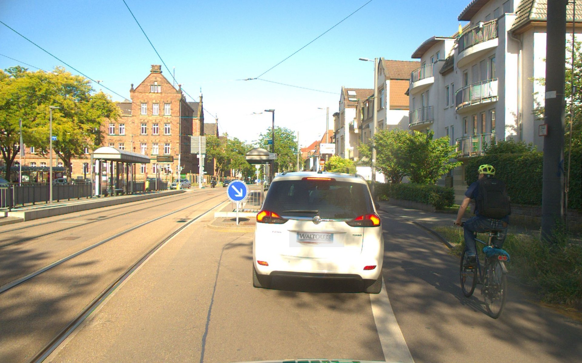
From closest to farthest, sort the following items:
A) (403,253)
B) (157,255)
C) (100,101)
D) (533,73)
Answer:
(157,255) < (403,253) < (533,73) < (100,101)

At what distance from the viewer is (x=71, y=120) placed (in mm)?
54963

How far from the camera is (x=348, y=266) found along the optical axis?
6158 millimetres

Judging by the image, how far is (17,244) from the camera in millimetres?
11561

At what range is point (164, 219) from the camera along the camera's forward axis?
60.9 feet

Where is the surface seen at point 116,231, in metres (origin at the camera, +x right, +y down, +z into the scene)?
(-5.15, 1.46, 14.09)

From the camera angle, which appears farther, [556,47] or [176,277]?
[556,47]

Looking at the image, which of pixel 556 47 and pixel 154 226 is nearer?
pixel 556 47

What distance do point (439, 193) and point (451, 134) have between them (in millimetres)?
11355

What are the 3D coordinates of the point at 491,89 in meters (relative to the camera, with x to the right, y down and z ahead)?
(10.43, -4.55, 26.02)

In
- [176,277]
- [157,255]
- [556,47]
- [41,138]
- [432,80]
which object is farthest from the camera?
[41,138]

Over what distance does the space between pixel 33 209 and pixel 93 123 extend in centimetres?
4004

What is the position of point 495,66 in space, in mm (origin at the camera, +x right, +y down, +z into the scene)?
(10573, -5661, 25900)

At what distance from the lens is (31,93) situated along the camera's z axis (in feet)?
172

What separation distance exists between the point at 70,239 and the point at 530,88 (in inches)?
841

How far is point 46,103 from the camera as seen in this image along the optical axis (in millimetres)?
52491

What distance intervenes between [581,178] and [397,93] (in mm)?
38380

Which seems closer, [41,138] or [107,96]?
[41,138]

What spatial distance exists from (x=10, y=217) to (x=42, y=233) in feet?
13.5

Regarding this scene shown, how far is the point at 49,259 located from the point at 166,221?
8518 mm

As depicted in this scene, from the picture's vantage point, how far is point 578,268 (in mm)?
6684

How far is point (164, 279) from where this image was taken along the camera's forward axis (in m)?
7.55

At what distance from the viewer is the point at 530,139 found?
23885mm
